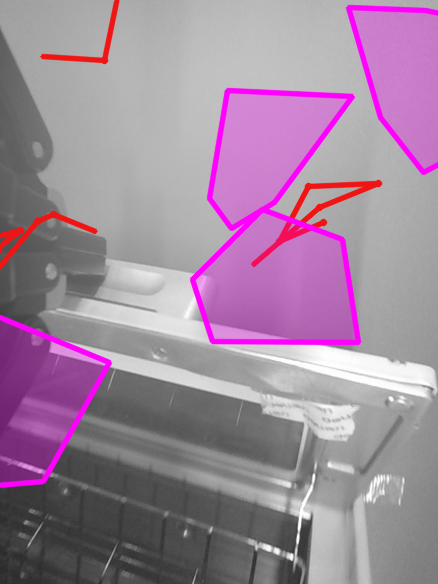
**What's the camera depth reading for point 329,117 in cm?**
I'd estimate 23.1 cm.

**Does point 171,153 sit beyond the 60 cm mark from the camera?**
no

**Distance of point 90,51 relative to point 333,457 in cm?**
Straight line: 28.0 cm.

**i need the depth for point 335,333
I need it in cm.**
Somewhere near 25.8 cm.

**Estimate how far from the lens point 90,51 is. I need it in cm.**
I'd estimate 25.7 cm.

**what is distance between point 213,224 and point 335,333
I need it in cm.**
It's about 10.7 cm.

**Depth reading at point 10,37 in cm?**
About 26.8 cm from the camera.

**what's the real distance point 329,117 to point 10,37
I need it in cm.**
Roughly 22.1 cm in a straight line.

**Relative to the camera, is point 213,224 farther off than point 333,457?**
yes

